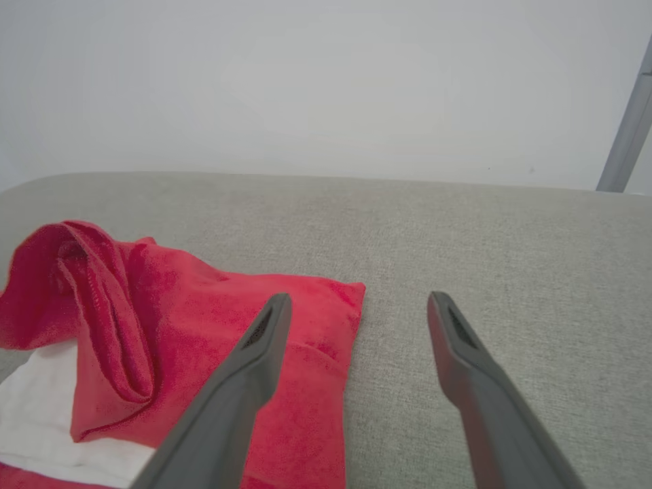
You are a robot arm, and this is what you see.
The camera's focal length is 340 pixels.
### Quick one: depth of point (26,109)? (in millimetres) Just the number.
754

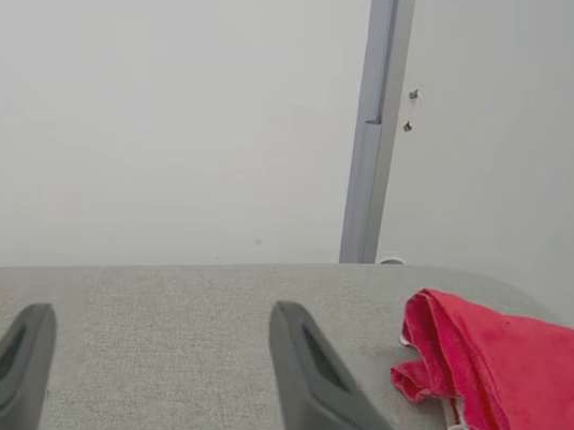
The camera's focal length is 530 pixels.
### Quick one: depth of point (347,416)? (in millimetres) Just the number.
80

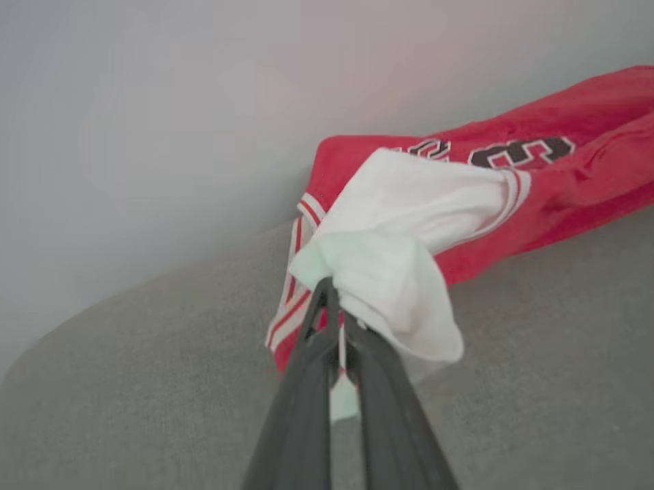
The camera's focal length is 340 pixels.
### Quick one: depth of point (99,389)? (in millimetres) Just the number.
274

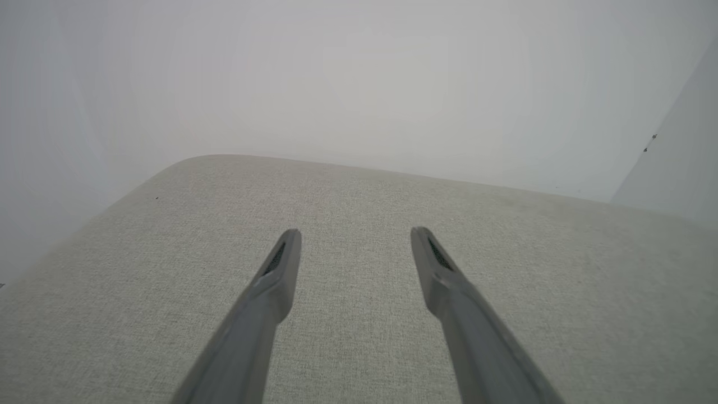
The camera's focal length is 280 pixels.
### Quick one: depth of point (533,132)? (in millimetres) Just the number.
645

